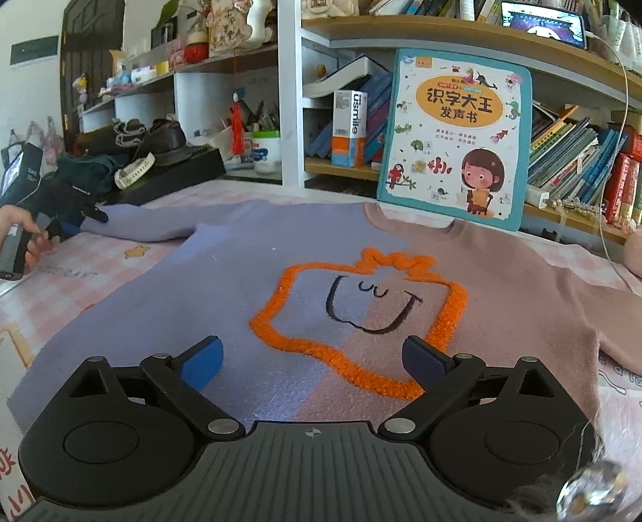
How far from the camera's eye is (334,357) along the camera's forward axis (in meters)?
0.169

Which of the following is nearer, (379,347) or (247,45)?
(379,347)

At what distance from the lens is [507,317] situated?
7.90 inches

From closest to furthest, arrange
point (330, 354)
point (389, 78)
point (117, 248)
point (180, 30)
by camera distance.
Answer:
point (330, 354) → point (117, 248) → point (389, 78) → point (180, 30)

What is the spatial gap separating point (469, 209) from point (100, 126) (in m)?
1.402

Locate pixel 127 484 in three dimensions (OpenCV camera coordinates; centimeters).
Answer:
(-3.2, 3.8, 3.5)

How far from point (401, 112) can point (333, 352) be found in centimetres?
42.2

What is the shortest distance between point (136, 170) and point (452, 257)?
1.890 feet

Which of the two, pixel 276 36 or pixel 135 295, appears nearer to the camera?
pixel 135 295

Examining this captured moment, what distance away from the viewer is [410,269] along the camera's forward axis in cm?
27.4

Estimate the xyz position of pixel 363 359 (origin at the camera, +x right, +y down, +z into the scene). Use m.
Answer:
(0.032, 0.056, 0.175)

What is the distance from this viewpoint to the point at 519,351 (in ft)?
0.545

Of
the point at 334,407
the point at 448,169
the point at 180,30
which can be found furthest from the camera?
the point at 180,30

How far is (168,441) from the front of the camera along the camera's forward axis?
4.8cm

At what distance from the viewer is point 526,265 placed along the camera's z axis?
26.3 cm

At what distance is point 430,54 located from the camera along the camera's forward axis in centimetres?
38.1

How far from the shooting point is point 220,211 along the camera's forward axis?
40.0 centimetres

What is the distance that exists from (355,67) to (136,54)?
3.981 ft

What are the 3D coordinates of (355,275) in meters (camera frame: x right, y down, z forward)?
(0.037, 0.007, 0.241)

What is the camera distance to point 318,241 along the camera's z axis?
31.7cm

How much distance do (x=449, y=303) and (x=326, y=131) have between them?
1.571 ft

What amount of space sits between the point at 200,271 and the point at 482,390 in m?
0.245

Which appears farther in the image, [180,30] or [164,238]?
[180,30]
